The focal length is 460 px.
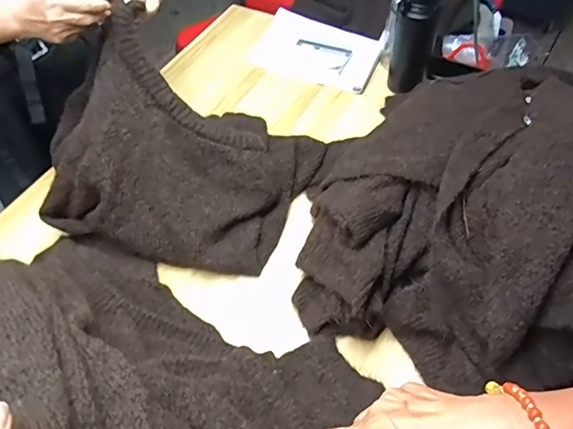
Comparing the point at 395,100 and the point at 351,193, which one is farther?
the point at 395,100

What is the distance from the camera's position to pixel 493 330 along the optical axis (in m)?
0.530

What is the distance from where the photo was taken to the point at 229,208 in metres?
0.736

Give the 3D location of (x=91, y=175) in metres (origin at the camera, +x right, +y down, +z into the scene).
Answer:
(-0.288, -0.058, 0.698)

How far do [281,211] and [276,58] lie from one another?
0.456 m

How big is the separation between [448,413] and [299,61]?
0.903 m

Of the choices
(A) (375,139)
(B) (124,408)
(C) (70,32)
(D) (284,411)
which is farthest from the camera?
(A) (375,139)

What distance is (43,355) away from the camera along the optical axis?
0.414 meters

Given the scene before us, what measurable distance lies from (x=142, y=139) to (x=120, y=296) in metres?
0.237

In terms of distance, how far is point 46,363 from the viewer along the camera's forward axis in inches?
16.10

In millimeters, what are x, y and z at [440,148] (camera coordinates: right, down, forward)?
(227, -98, 668)

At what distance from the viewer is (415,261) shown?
0.677 m

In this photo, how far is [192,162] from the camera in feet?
2.422

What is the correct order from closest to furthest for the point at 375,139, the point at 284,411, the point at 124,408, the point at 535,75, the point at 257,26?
the point at 124,408 → the point at 284,411 → the point at 375,139 → the point at 535,75 → the point at 257,26

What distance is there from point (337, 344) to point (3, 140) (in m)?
0.723

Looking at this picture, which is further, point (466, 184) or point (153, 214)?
point (153, 214)

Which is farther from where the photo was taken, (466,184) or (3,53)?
(3,53)

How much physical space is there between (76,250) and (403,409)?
0.593 meters

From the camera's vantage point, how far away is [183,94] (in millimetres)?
1152

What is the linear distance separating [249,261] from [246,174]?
13.8cm

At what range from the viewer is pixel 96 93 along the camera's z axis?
70.4 centimetres

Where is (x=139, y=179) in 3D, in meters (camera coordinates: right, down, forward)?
(-0.225, -0.054, 0.723)

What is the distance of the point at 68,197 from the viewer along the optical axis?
2.425 ft
